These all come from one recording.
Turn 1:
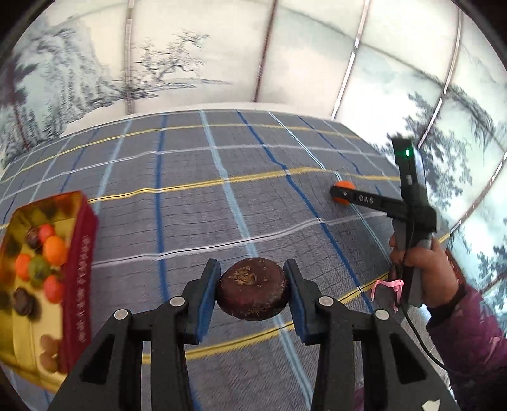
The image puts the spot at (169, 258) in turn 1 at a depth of 0.198 meters.
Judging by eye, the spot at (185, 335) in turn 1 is 0.061 meters from the camera.
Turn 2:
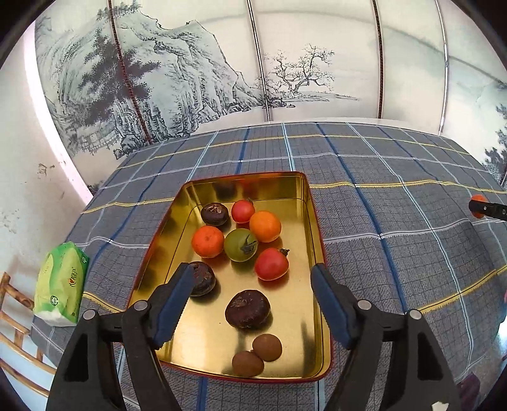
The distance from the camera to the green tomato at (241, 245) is 0.202 meters.
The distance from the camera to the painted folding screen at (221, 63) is 0.531 meters.
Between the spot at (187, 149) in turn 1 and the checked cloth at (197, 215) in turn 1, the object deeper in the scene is the spot at (187, 149) in turn 1.
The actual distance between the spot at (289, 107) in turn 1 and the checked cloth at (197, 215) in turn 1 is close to 0.608 meters.
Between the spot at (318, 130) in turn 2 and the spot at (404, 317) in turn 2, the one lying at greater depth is the spot at (318, 130) in turn 2.
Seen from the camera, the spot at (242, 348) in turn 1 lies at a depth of 0.149 meters.
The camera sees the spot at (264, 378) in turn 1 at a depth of 0.131 meters.
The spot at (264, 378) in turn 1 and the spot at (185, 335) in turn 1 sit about 0.130 meters from each other.
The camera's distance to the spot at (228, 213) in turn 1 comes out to 0.255 meters.
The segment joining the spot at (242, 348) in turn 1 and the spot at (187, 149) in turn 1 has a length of 0.334 meters.
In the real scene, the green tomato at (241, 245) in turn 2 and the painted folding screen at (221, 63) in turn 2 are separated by 0.661 meters, point to point.
